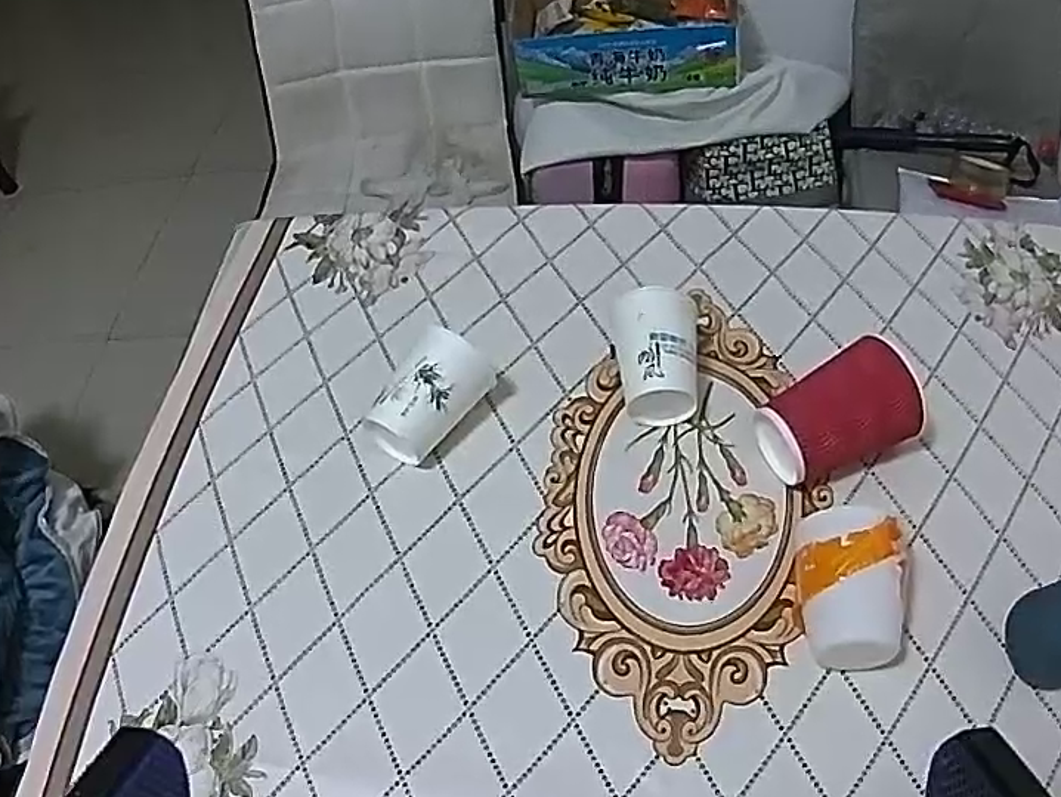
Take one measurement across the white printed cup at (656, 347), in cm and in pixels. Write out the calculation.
Real size ≈ 10.5 cm
Edges: (652, 285), (661, 424)
Size in pixels = √((661 - 652)² + (424 - 285)²) = 139 px
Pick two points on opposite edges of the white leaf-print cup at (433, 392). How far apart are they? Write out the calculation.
Real size ≈ 10.0 cm
Edges: (387, 451), (472, 344)
Size in pixels = √((472 - 387)² + (451 - 344)²) = 137 px
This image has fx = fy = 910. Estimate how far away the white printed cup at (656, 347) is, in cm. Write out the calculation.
Distance from the camera = focal length × real size / size in pixels = 910 × 10.5 / 139 = 68.7 cm
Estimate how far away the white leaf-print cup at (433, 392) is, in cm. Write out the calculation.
Distance from the camera = focal length × real size / size in pixels = 910 × 10.0 / 137 = 66.4 cm
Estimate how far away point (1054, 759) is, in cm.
50.1
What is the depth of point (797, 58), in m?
1.415
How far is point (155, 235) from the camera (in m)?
2.047
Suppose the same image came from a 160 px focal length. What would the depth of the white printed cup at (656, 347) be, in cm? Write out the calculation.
Distance from the camera = focal length × real size / size in pixels = 160 × 10.5 / 139 = 12.1 cm
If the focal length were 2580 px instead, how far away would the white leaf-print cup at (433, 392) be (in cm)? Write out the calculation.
Distance from the camera = focal length × real size / size in pixels = 2580 × 10.0 / 137 = 188.3 cm
